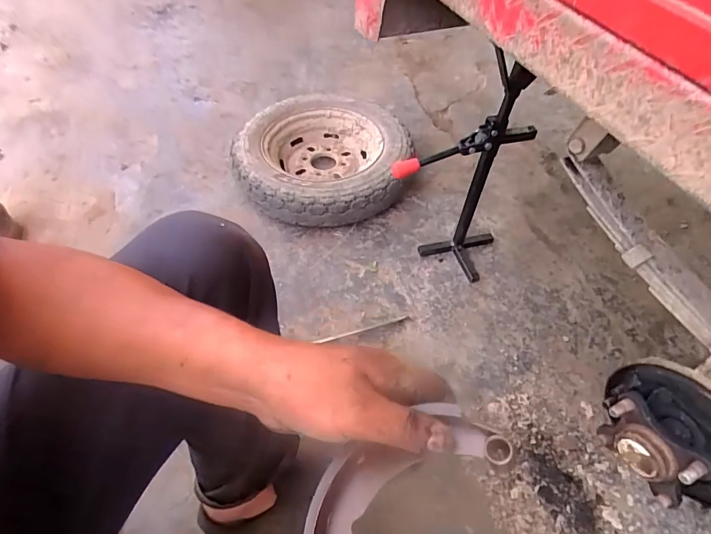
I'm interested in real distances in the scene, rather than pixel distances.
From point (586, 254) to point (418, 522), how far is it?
0.715m

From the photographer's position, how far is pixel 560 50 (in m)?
0.362

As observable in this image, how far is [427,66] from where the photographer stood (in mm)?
1551

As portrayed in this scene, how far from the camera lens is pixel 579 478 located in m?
0.705

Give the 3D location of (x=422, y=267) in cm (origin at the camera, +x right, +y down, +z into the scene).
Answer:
(15.6, 0.1, 97.6)

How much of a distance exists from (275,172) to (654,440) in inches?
34.94

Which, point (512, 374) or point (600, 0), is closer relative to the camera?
point (600, 0)

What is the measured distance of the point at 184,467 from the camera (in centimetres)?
71.6

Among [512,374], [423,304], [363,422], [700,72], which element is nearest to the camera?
[363,422]

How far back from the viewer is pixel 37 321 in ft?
0.991

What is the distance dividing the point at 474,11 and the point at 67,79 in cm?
164.6

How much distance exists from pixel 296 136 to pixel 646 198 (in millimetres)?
988

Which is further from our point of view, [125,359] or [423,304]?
[423,304]

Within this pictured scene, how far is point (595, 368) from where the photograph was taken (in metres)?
0.830

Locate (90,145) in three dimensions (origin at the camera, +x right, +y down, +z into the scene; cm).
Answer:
(-80.2, -36.9, 126.0)

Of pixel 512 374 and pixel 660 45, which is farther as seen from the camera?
pixel 512 374

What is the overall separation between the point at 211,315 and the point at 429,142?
115.6 cm

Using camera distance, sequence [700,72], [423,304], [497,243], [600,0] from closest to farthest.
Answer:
[700,72] → [600,0] → [423,304] → [497,243]

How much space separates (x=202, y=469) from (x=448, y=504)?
0.398 m

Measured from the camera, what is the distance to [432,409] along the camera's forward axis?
10.72 inches

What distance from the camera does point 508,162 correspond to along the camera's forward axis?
1.230 m

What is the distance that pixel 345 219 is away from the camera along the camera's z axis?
1.014 meters

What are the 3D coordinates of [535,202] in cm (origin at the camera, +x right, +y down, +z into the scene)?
(47.9, -17.2, 110.5)
